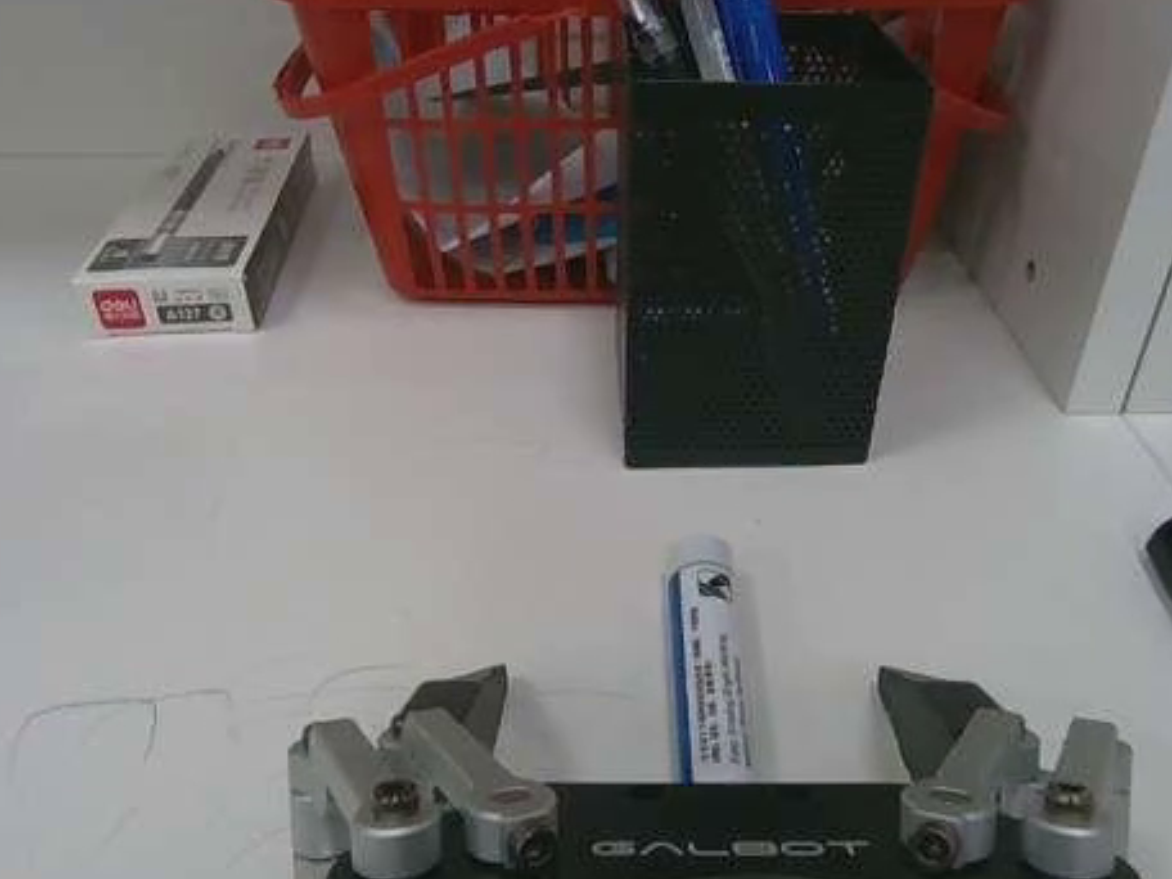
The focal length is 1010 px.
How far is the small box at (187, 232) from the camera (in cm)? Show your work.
Actual span ≈ 6.7 cm
Edge pixels: (105, 234), (293, 230)
Span in pixels = √((293 − 105)² + (234 − 230)²) = 188 px
Depth = focal length × actual span / span in pixels = 1010 × 6.7 / 188 = 36.0 cm
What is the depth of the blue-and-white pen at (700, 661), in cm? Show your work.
Actual span ≈ 1.5 cm
Edge pixels: (672, 664), (741, 659)
Span in pixels = √((741 − 672)² + (664 − 659)²) = 69 px
Depth = focal length × actual span / span in pixels = 1010 × 1.5 / 69 = 22.0 cm
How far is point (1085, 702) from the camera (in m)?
0.23
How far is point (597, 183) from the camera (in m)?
0.34
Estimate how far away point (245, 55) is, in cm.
47.1
